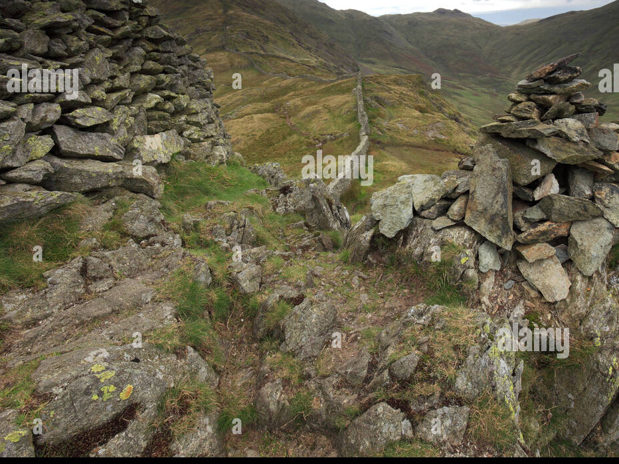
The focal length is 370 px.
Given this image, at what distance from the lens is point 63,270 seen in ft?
36.7

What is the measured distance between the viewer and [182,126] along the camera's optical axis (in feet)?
69.8

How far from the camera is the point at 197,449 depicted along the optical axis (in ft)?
28.2

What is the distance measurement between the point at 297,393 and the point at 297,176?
3800 centimetres

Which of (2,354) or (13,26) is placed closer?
(2,354)

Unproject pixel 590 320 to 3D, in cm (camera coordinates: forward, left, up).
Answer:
(1081, -845, -264)

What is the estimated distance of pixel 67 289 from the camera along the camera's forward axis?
1085 cm

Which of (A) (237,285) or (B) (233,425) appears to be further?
(A) (237,285)

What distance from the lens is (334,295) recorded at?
1336cm

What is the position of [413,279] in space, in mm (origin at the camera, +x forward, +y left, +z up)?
(13121, -3734, -1636)

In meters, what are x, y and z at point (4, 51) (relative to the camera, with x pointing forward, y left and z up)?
(12.17, 9.64, 5.80)

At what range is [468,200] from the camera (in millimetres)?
12889

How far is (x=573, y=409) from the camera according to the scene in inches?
418

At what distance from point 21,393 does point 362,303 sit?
8897mm

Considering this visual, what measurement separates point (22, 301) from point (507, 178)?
14.7 m

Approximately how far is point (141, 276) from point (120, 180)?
4.57m

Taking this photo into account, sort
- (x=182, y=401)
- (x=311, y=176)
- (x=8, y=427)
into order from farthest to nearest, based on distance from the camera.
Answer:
(x=311, y=176), (x=182, y=401), (x=8, y=427)

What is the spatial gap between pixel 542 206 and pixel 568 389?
18.2 feet

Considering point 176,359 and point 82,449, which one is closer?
point 82,449

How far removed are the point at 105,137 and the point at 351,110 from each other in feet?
219

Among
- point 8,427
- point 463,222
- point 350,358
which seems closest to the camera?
point 8,427

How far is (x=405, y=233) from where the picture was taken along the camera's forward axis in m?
14.0

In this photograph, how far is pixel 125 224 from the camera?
44.1ft
